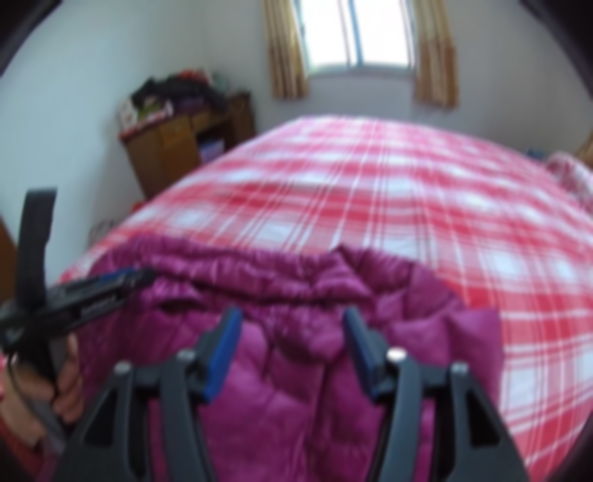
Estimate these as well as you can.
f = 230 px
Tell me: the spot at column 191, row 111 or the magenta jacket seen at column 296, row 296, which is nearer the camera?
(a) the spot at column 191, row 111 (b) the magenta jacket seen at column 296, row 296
(b) the magenta jacket seen at column 296, row 296
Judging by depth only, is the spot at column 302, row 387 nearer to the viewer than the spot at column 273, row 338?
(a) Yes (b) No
(a) Yes
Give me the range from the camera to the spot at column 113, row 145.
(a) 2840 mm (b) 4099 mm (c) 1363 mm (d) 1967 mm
(c) 1363 mm
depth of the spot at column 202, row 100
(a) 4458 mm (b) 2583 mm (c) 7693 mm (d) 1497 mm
(d) 1497 mm
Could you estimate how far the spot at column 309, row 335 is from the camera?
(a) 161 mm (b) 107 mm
(a) 161 mm
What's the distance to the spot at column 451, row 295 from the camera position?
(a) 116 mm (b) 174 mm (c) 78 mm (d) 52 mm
(b) 174 mm
